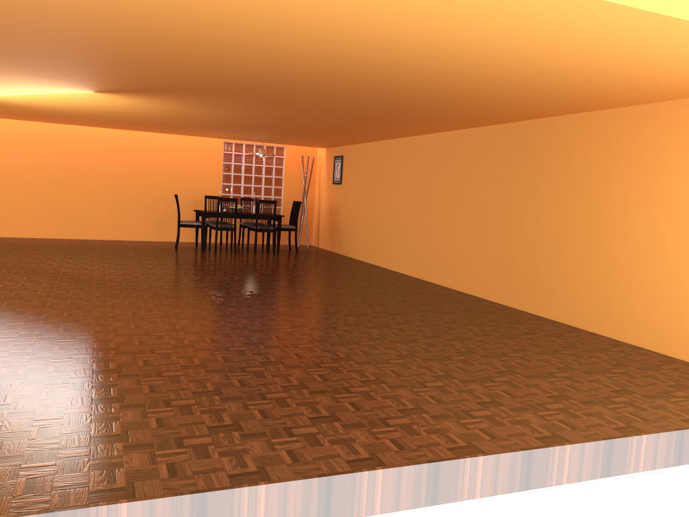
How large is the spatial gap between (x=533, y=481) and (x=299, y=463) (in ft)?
3.14

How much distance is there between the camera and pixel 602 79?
3535 mm

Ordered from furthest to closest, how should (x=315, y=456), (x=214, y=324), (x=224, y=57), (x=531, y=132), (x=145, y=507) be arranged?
(x=531, y=132) → (x=214, y=324) → (x=224, y=57) → (x=315, y=456) → (x=145, y=507)

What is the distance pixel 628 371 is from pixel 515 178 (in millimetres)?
2441

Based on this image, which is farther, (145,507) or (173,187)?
(173,187)

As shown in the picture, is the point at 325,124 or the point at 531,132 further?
the point at 325,124

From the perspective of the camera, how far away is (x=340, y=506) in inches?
80.3

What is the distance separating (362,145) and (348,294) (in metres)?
3.70

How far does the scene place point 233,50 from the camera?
11.0 ft

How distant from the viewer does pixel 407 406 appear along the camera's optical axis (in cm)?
273

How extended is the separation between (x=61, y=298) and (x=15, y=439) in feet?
9.08

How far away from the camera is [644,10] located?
228 cm

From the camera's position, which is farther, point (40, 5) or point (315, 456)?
point (40, 5)

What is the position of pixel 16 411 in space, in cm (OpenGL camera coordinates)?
(-132, -61, -239)

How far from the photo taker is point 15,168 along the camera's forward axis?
29.2 feet

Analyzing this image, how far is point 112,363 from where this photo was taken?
10.2ft

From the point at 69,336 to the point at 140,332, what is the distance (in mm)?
406

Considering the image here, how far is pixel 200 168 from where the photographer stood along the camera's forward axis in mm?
9903

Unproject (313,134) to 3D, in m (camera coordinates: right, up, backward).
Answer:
(-0.41, 1.64, -7.89)

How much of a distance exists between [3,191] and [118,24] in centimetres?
711

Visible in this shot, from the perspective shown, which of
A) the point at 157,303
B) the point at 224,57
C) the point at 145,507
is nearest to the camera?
the point at 145,507

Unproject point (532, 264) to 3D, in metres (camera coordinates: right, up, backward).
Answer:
(1.67, -0.06, -5.30)

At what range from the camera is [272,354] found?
136 inches
